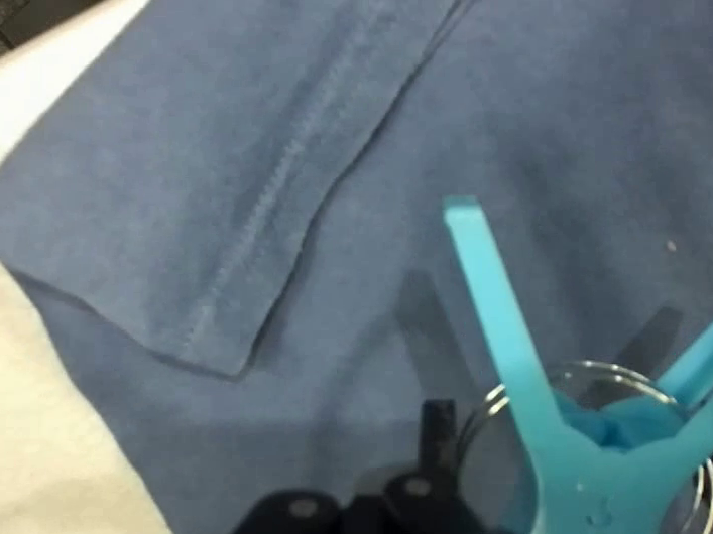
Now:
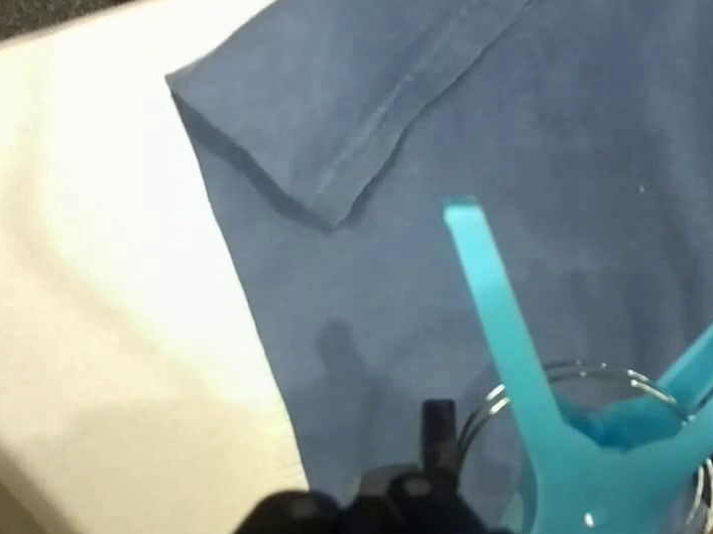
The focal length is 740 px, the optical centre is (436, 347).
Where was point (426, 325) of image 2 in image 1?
hidden
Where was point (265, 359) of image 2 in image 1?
out of view
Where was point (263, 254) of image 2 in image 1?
[153, 421]
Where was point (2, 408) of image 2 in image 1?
out of view
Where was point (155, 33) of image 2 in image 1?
out of view
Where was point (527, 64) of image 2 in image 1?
[472, 96]
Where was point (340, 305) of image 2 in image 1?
[273, 472]
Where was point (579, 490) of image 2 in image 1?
moved
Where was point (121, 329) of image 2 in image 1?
out of view
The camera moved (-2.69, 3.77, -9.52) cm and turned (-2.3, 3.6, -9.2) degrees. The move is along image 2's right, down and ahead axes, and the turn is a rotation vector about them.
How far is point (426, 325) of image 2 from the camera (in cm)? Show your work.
In image 1: hidden, so can't triangulate
Depth by eye ≈ 32.2 cm
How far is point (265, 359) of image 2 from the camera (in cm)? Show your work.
In image 1: out of view, so can't triangulate
Depth by eye ≈ 32.9 cm
